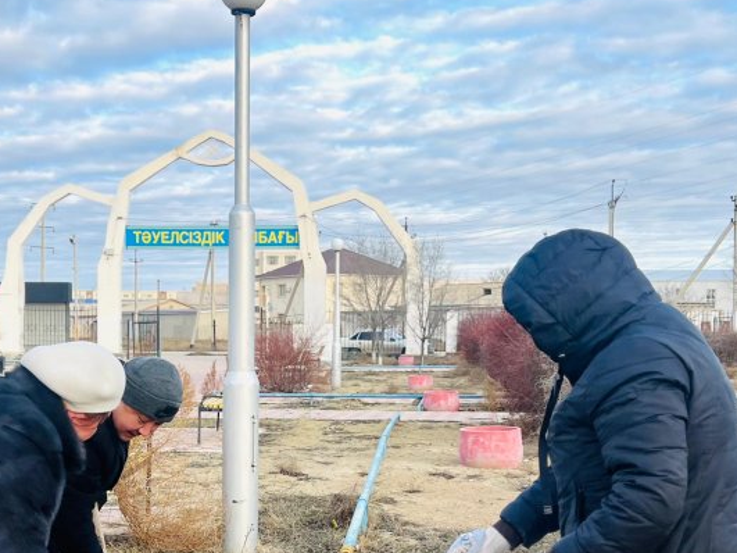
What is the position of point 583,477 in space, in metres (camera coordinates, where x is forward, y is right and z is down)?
(2.58, 0.49, 0.46)

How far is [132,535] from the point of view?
703 cm

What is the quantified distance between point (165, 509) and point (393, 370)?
27.1m

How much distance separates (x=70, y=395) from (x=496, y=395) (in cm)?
1619

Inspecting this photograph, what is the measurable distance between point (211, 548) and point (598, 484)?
495 cm

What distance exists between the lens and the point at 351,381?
30.1 m

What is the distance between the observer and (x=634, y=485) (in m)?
2.34

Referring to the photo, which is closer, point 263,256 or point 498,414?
point 498,414

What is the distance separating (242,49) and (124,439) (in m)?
4.16

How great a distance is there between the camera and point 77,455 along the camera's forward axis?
2527 mm

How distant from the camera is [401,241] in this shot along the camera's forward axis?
100 ft

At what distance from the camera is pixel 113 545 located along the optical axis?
23.3 feet

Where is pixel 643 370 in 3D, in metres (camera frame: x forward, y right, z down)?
(2.42, 0.57, 0.20)

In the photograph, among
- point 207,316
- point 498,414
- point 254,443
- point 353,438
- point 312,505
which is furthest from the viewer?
point 207,316

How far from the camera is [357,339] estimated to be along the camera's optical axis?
168 feet

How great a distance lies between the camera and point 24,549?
228 centimetres

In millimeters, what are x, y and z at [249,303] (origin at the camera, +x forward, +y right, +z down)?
(7284, -776, 178)

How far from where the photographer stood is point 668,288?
2249 inches

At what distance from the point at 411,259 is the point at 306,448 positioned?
22.5 m

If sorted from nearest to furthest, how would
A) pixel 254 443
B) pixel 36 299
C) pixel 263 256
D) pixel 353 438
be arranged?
1. pixel 254 443
2. pixel 353 438
3. pixel 263 256
4. pixel 36 299

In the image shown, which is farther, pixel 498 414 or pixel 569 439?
pixel 498 414

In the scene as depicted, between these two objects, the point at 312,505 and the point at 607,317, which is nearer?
the point at 607,317

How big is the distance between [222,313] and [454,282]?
19.0 meters
